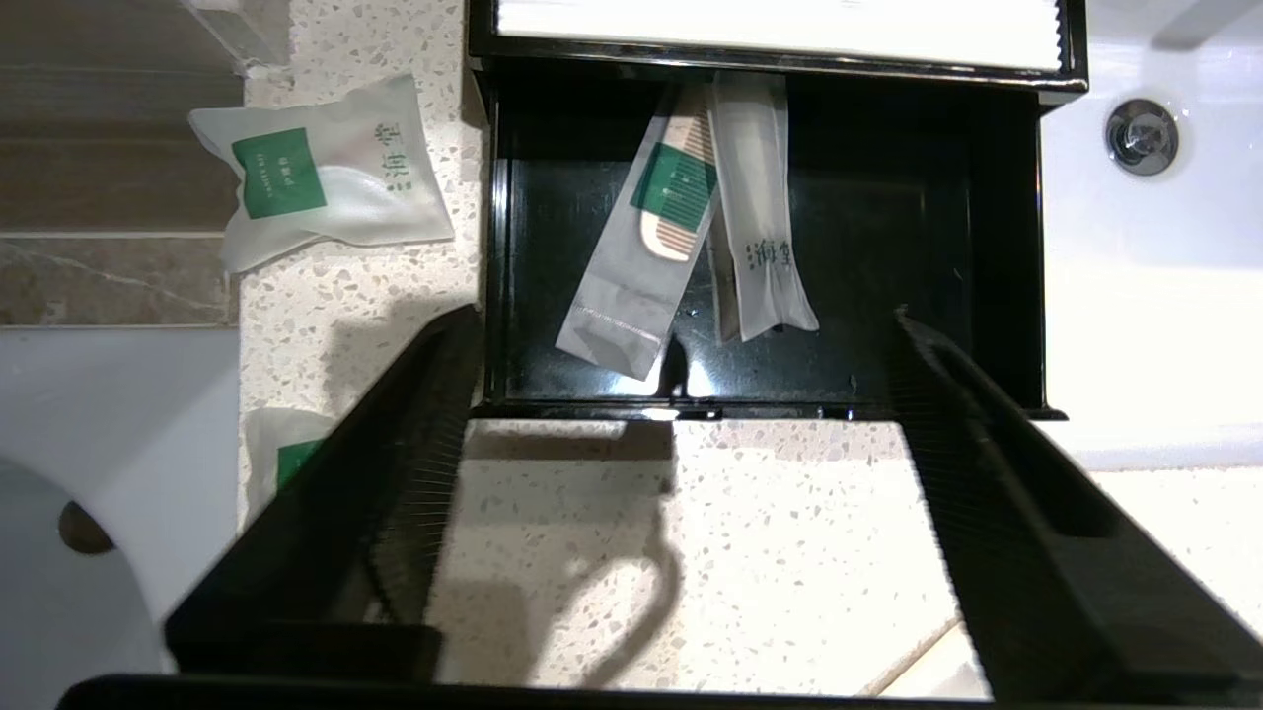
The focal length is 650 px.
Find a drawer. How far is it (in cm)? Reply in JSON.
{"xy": [887, 248], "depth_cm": 26.9}
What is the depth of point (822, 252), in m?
0.27
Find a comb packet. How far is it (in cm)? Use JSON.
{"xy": [640, 248], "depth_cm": 25.5}
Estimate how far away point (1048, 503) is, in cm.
7.6
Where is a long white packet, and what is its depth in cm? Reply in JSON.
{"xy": [761, 228], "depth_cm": 25.3}
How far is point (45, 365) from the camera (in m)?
0.47
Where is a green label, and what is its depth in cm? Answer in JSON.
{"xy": [309, 179], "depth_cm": 23.5}
